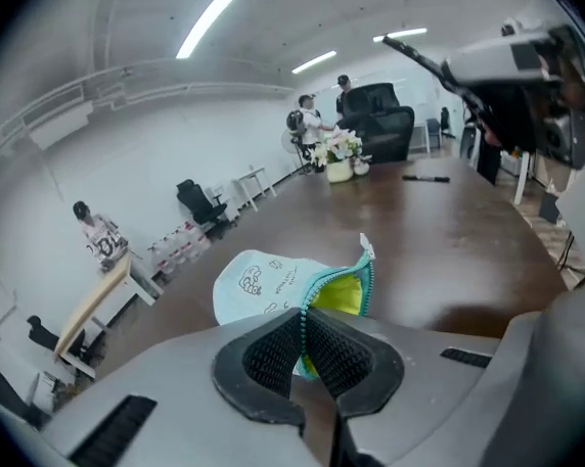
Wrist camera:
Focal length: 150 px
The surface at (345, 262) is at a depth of 0.24m.
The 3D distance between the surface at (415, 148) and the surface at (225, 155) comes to 5.03m.
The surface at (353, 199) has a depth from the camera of 0.41m.
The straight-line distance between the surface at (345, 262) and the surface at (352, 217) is 0.14m.
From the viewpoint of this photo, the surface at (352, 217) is 0.34m away.
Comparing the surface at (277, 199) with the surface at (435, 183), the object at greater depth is the surface at (277, 199).
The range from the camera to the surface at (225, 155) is 3.25m.
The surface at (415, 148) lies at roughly 3.27m from the camera.
